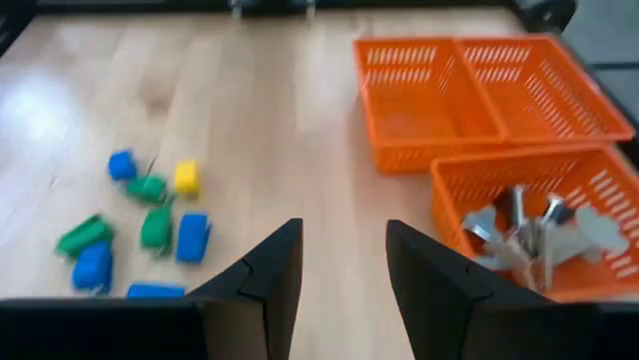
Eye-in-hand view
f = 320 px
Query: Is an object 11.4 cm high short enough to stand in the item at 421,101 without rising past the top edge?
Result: no
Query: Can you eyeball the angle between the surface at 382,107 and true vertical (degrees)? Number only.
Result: 89
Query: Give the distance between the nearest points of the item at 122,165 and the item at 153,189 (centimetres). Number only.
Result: 0.9
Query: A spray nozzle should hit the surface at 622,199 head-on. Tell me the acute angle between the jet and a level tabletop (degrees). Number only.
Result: 12
